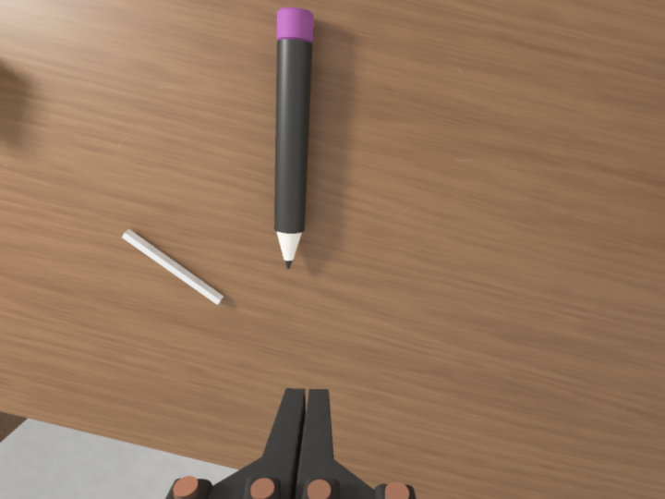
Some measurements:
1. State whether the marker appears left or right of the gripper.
left
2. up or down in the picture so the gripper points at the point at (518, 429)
down
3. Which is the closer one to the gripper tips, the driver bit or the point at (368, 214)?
point at (368, 214)
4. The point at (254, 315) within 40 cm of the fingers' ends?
Yes
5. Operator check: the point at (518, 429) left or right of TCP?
right
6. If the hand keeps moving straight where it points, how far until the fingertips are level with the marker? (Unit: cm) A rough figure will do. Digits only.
12
